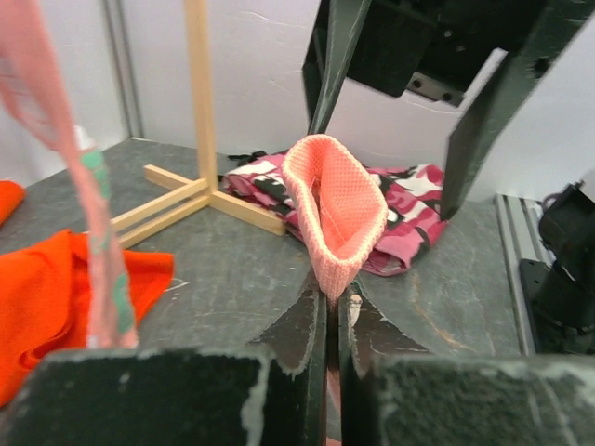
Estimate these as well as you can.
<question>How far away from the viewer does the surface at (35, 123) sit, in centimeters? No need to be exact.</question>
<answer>28</answer>
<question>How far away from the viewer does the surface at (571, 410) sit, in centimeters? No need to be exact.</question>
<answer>3</answer>
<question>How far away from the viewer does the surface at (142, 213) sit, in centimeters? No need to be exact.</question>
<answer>52</answer>
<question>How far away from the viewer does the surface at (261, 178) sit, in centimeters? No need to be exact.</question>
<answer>58</answer>
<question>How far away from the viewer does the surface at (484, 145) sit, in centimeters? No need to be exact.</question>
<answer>17</answer>
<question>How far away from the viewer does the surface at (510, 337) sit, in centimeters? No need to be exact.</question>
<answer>41</answer>
